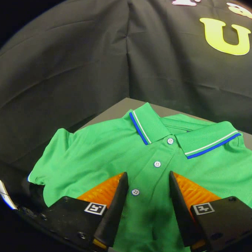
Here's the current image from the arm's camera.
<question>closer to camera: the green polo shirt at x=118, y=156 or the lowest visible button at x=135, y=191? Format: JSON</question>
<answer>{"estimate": "lowest visible button"}</answer>
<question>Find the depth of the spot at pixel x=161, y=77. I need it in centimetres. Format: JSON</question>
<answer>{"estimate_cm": 68.9}</answer>
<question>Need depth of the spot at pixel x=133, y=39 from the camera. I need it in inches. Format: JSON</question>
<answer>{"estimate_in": 22.9}</answer>
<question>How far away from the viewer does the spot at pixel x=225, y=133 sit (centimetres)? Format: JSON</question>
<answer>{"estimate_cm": 15.0}</answer>
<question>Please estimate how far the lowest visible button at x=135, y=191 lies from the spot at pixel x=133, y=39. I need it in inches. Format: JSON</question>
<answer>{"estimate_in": 33.6}</answer>
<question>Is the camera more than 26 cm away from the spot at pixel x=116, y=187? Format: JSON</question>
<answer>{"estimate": false}</answer>
